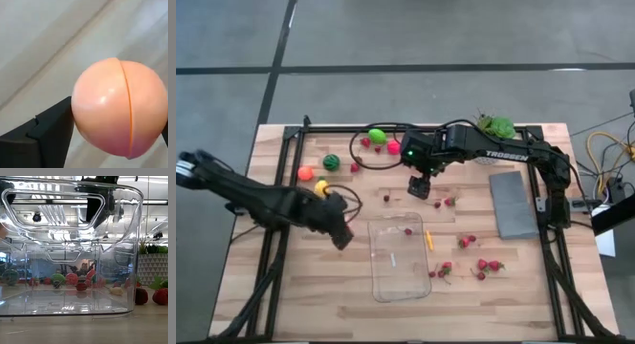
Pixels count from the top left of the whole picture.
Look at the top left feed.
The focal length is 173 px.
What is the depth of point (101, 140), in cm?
7.8
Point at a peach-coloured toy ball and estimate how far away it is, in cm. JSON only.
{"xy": [109, 99], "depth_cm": 7.6}
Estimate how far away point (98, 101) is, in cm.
7.7
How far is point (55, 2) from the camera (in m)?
0.22
